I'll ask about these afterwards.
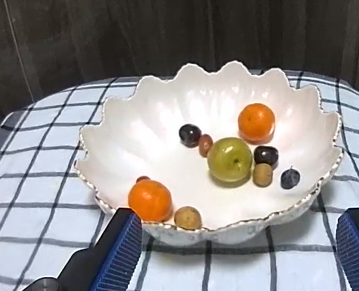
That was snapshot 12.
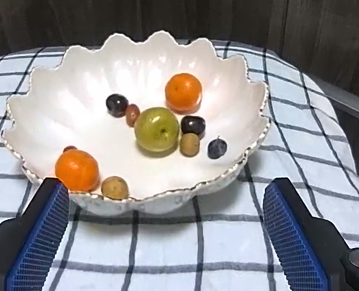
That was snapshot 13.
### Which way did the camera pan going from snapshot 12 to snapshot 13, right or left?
Right.

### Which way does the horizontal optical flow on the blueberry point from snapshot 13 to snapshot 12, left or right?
Right.

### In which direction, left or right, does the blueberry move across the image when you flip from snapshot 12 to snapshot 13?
Left.

